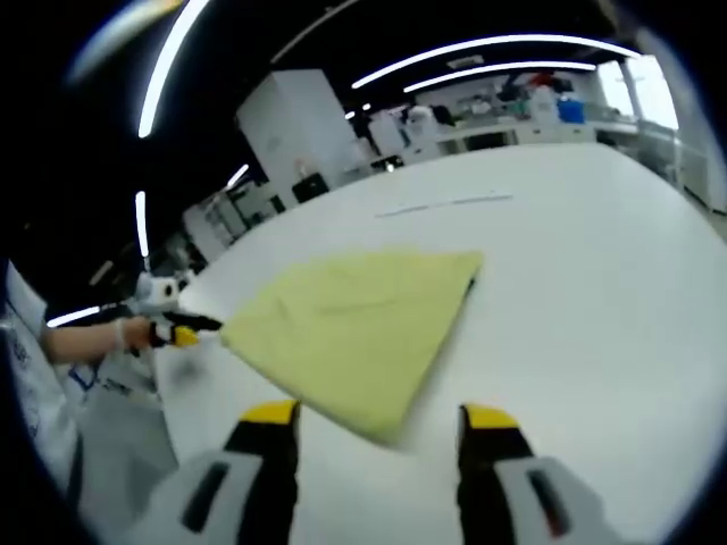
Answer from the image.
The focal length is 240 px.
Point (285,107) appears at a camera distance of 2.063 m.
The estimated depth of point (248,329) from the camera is 0.334 m.
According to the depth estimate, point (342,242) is 0.470 m from the camera.
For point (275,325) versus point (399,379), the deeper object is point (275,325).
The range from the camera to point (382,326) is 0.223 m.
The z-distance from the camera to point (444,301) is 0.207 m.
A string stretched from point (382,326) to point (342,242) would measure 0.290 m.
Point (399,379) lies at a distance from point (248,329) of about 0.272 m.
